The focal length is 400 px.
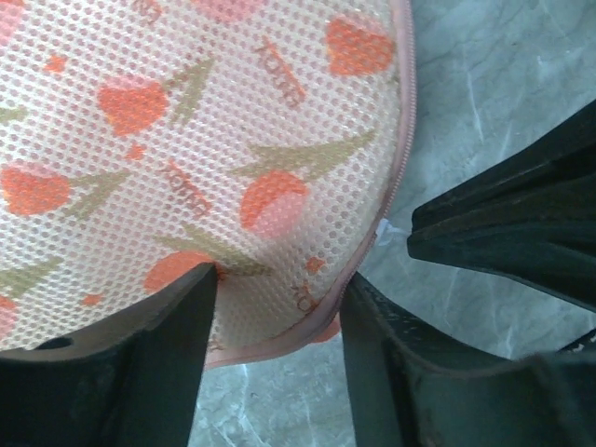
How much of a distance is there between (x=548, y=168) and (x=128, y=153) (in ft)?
0.403

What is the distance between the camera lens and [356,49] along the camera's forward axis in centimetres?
11.7

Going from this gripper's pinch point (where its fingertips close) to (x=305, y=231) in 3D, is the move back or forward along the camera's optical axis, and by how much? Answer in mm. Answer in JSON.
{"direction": "back", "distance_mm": 19}

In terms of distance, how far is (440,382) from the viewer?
1.94 inches

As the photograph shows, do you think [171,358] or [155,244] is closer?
[171,358]

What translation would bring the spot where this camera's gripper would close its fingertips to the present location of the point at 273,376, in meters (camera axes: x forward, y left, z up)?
(0.055, 0.005, -0.060)

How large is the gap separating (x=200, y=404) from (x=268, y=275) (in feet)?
0.355

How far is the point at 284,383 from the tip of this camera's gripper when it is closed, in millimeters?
85

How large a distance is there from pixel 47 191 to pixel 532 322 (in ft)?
0.745

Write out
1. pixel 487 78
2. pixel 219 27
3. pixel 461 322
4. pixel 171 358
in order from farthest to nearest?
1. pixel 461 322
2. pixel 487 78
3. pixel 219 27
4. pixel 171 358

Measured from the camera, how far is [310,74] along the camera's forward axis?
0.399 feet

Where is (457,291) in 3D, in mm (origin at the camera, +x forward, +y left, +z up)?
(201, -80, -34)

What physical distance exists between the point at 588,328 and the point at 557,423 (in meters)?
0.222

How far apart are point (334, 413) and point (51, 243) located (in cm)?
15.8

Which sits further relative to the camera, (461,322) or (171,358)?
(461,322)

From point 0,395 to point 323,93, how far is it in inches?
4.16

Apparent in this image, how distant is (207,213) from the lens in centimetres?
13.8

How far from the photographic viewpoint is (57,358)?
2.16 inches

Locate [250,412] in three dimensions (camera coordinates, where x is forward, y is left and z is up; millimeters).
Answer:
(207, 25, -98)

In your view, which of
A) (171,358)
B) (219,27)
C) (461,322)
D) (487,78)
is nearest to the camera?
(171,358)

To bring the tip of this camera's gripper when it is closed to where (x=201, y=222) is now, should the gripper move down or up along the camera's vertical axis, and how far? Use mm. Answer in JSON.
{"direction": "up", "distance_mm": 19}

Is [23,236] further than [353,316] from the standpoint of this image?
Yes

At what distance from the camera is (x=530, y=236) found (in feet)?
0.311

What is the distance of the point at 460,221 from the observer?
0.106 metres

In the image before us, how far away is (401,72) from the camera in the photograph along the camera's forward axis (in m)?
0.117

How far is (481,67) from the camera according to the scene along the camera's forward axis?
0.180 metres

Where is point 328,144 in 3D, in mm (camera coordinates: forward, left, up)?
(124, -9, 24)
